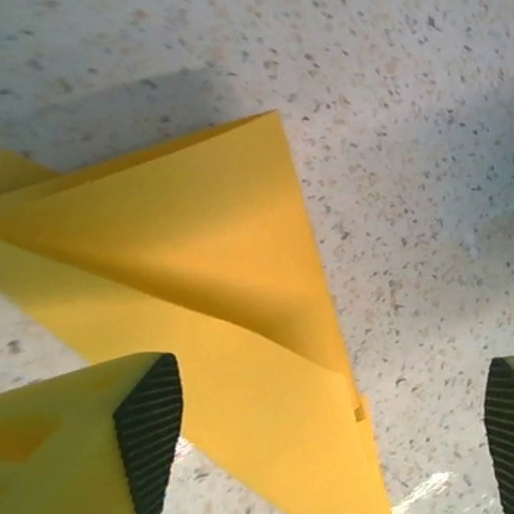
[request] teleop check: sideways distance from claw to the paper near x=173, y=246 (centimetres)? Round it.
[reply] Left 4 centimetres.
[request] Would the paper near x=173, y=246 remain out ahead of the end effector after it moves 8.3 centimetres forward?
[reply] No.
